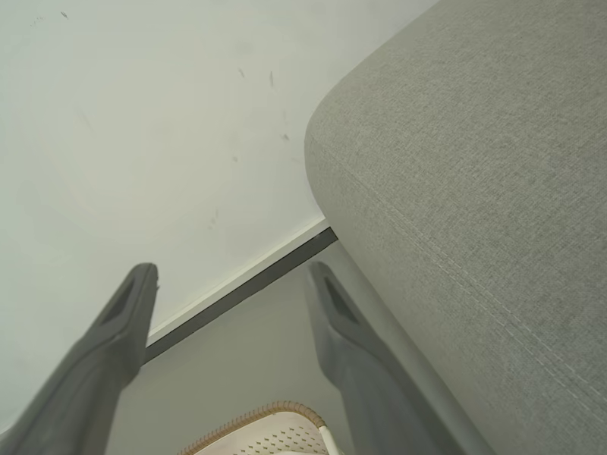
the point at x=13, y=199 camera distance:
55.7 cm.
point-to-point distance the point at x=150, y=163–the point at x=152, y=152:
1.9 cm.
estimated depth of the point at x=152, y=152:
59.5 cm.
